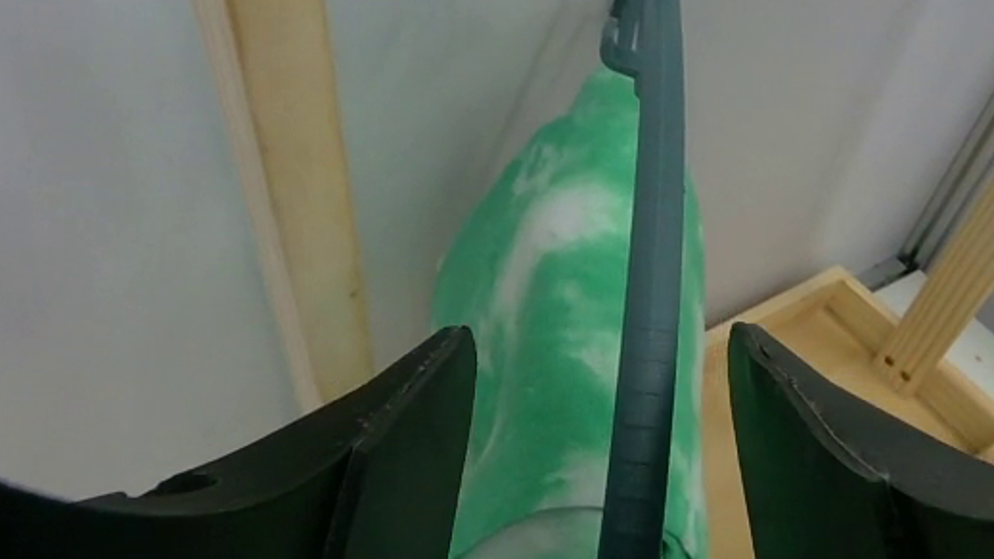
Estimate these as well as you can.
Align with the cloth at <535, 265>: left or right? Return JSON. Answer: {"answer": "left"}
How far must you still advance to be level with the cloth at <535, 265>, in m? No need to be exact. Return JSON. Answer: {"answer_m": 0.08}
